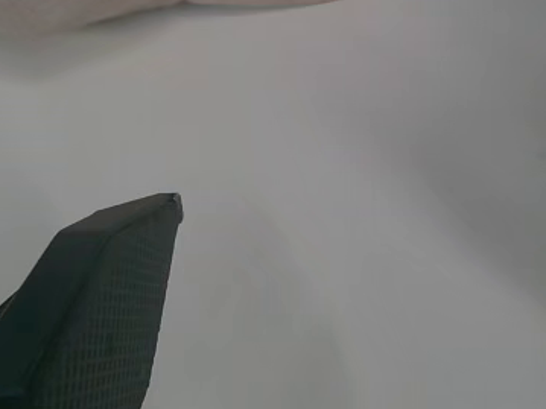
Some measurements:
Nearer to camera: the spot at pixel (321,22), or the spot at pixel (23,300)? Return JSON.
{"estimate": "spot at pixel (23,300)"}

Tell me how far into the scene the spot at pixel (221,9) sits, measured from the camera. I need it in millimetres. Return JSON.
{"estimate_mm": 269}

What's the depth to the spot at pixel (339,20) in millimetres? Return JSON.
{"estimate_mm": 253}

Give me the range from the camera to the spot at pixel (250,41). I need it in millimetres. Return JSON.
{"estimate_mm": 259}

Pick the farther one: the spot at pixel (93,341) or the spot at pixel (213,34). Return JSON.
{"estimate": "spot at pixel (213,34)"}

